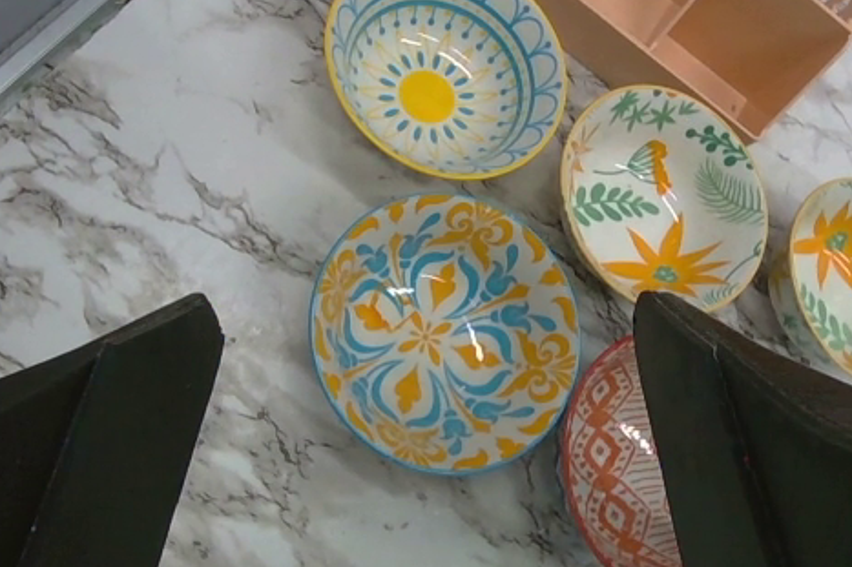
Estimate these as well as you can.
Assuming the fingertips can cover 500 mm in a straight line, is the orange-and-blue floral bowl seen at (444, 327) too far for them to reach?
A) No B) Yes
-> A
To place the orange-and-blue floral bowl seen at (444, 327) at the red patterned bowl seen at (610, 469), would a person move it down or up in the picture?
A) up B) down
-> B
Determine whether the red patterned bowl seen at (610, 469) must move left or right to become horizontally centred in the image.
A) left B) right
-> A
